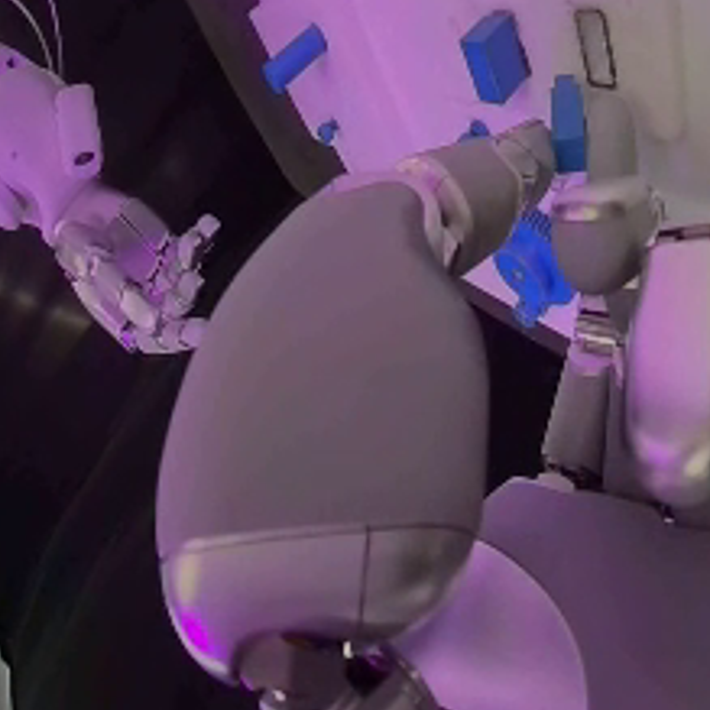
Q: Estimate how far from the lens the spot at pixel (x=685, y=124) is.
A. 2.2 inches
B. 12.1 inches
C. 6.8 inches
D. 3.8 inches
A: D. 3.8 inches
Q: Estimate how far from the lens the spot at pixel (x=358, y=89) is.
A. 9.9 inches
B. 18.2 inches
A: A. 9.9 inches
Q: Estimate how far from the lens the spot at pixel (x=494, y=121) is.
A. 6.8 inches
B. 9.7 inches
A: A. 6.8 inches
